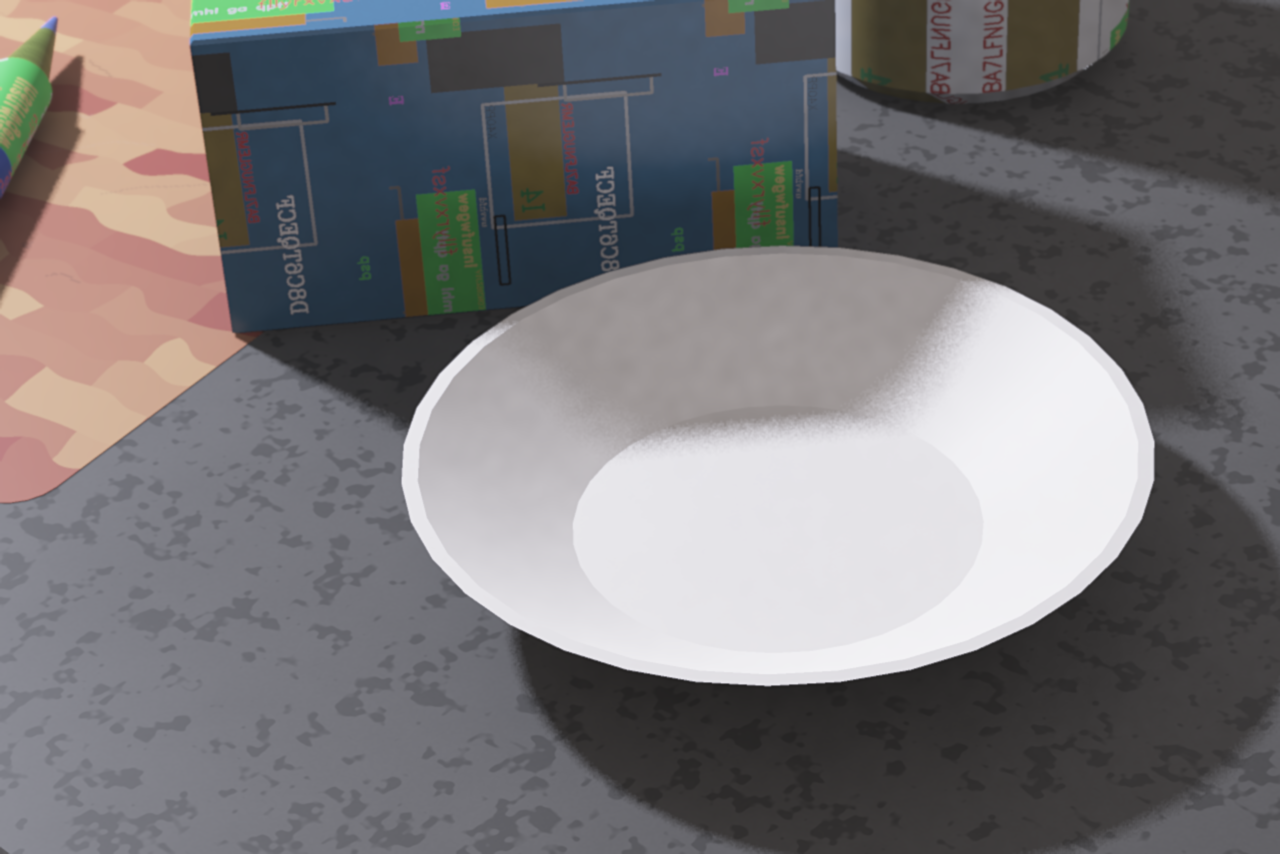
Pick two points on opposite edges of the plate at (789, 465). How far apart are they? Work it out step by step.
Actual size: about 14.3 cm
Opposite edges: (403, 465), (1153, 465)
Size in pixels = 1153 - 403 = 750 px
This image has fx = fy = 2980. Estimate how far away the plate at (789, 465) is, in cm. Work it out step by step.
Depth = focal length * actual size / size in pixels = 2980 * 14.3 / 750 = 56.8 cm
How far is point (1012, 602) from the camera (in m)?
0.540
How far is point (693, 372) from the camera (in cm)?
61.9
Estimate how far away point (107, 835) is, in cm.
52.5
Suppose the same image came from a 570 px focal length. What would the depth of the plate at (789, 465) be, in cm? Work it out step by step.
Depth = focal length * actual size / size in pixels = 570 * 14.3 / 750 = 10.9 cm
